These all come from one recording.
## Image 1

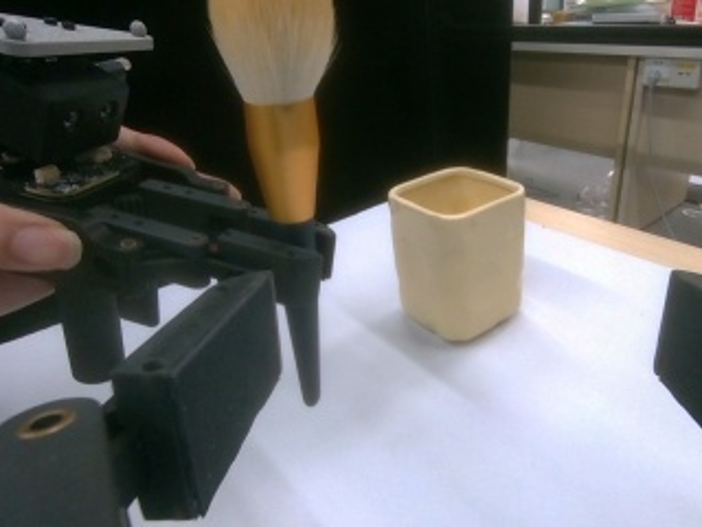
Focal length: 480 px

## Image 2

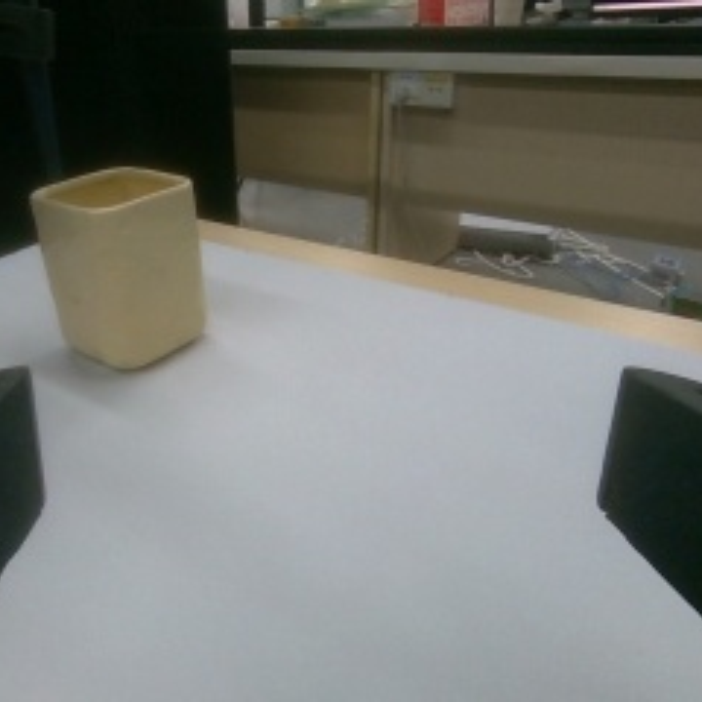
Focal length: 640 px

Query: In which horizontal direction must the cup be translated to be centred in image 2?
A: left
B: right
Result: B: right
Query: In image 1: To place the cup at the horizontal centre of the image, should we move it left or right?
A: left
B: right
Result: A: left
